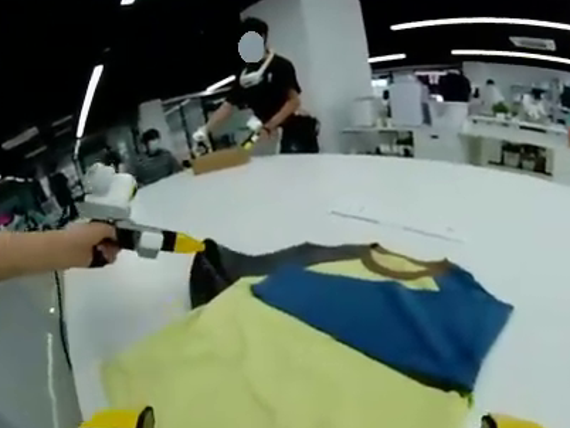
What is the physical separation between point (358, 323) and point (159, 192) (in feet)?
4.332

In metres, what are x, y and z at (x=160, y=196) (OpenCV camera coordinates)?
(-0.554, -0.097, 1.274)

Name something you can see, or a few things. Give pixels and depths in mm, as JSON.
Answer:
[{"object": "grey sleeve", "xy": [214, 272], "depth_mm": 420}, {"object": "collar", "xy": [389, 261], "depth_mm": 401}, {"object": "garment", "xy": [311, 379], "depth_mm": 240}, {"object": "blue sleeve", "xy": [396, 315], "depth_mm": 292}]

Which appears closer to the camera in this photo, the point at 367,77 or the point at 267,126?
the point at 267,126

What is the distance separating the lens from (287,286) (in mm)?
387

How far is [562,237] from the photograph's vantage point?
36.5cm

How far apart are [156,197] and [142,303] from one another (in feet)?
3.050

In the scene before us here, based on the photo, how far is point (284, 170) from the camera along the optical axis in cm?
115.9

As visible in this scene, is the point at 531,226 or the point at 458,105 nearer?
the point at 531,226

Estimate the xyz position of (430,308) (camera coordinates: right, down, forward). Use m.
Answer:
(0.158, 0.098, 0.288)

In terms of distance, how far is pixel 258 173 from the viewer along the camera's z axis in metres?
1.204

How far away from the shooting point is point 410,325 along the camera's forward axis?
0.273 meters

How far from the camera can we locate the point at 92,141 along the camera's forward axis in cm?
436.2

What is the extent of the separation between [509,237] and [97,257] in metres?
0.634

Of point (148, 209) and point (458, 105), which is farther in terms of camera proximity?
point (458, 105)

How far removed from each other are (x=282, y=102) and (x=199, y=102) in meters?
4.392

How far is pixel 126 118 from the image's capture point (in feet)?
15.421

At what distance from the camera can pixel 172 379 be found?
0.885ft
